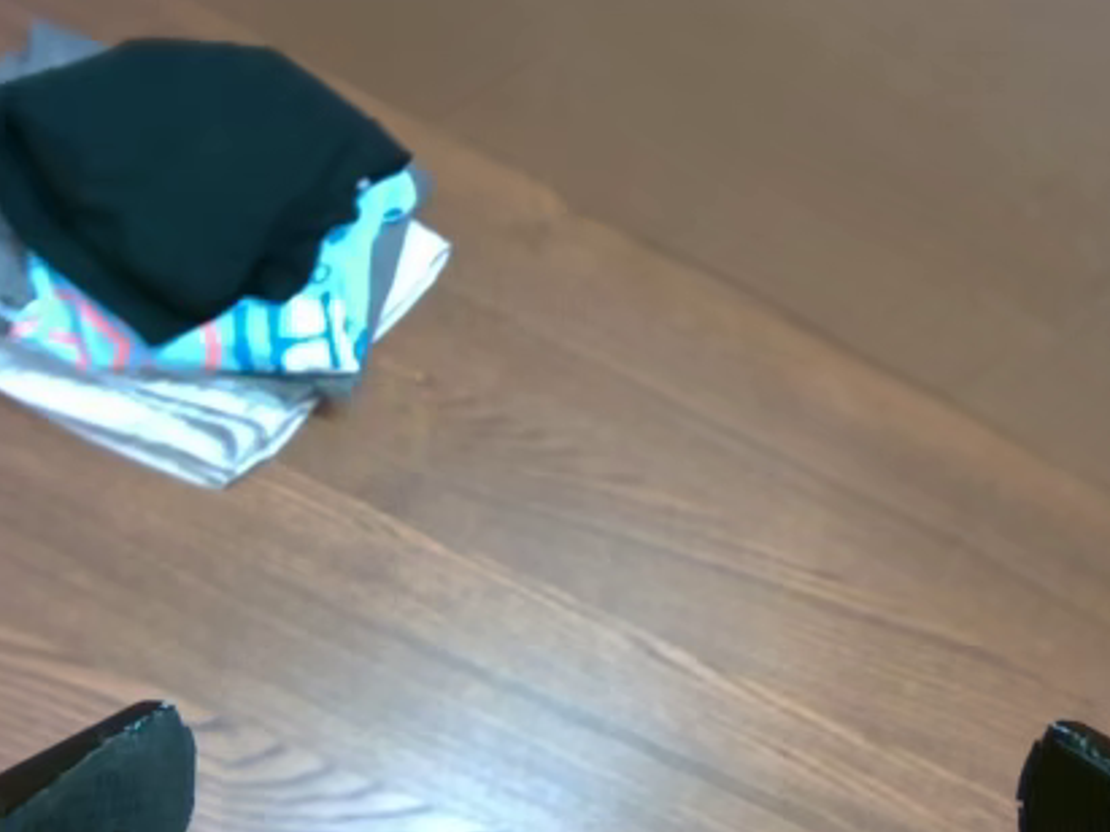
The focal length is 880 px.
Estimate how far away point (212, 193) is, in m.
0.525
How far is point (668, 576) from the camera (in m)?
0.667
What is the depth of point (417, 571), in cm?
59.5
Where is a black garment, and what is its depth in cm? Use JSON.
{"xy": [174, 158], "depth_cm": 52.8}
